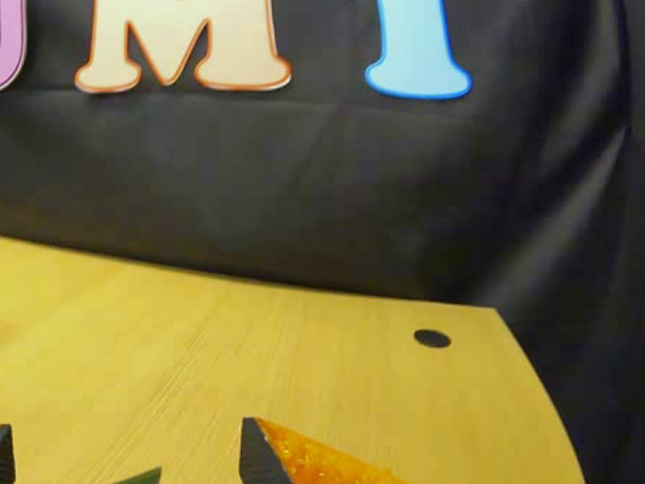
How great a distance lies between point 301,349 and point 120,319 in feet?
0.81

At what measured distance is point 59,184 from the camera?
71.4cm

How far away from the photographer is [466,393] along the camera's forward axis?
51.7cm

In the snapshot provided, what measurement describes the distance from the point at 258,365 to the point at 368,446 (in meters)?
0.18

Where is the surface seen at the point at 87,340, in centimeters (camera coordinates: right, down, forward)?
(-27.8, 14.3, 48.8)

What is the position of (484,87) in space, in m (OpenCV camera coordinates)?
(0.299, -0.274, 0.697)

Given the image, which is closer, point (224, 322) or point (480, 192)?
point (224, 322)

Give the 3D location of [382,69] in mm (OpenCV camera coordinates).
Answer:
(118, -303, 687)

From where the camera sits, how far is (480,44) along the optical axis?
0.68m

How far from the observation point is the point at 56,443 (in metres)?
0.31

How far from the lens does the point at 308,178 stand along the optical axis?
730 millimetres

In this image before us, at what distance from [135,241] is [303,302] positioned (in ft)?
1.07

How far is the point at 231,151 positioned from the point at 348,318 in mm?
349

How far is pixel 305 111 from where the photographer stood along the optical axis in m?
0.70

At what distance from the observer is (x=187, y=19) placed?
0.65 m

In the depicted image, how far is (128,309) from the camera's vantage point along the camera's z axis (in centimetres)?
58.8

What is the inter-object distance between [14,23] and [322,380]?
0.84 metres

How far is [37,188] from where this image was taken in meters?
0.71

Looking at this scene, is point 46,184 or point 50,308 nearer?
point 50,308

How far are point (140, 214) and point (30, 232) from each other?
256 mm
